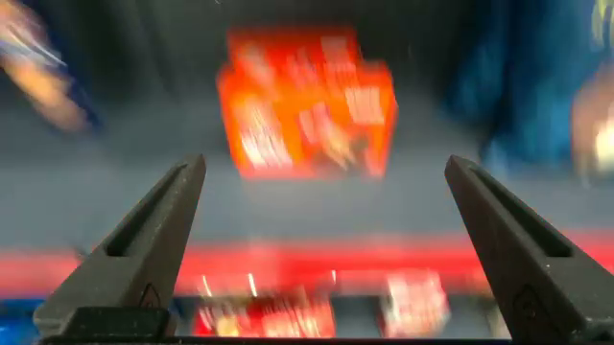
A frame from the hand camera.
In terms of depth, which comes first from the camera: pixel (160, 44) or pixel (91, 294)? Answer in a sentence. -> Pretty sure it's pixel (91, 294).
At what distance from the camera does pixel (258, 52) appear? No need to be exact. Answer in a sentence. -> It's about 432 mm away.
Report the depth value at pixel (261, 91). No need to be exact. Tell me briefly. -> Somewhere near 317 mm.
